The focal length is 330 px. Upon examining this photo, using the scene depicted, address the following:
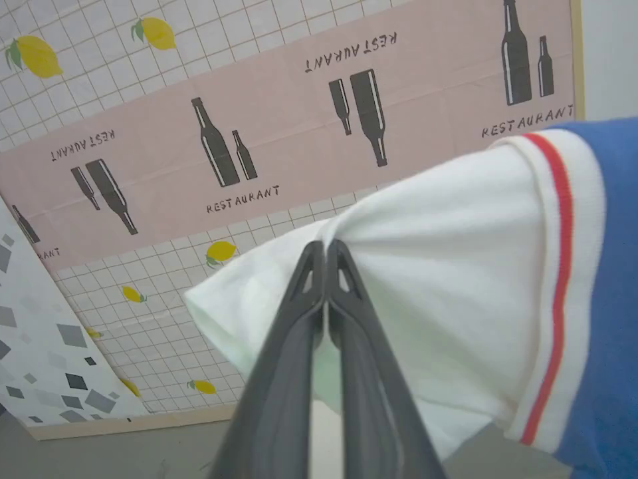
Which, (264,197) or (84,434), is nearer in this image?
(264,197)

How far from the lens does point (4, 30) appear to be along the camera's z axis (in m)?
0.564

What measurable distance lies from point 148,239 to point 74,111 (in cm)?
30.3

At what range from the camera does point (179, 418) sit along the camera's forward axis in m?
1.005

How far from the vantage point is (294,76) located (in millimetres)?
588

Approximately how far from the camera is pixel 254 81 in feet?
1.948

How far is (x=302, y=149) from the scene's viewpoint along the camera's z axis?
0.641 m

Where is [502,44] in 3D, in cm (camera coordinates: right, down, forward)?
(32.4, -34.6, 55.4)

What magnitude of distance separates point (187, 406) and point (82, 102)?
859mm

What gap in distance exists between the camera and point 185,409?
0.983m

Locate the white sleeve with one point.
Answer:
(454,280)

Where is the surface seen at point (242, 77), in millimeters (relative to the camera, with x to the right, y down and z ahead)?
(-144, -305, 592)

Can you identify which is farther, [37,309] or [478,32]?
[37,309]

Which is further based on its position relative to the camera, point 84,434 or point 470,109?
point 84,434

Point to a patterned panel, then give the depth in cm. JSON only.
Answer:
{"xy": [262, 140], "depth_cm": 63.7}

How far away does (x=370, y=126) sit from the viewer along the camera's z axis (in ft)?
2.032

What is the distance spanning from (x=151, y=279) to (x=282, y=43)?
61.0 centimetres

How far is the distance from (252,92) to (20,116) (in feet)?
1.640

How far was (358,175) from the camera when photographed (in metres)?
0.658
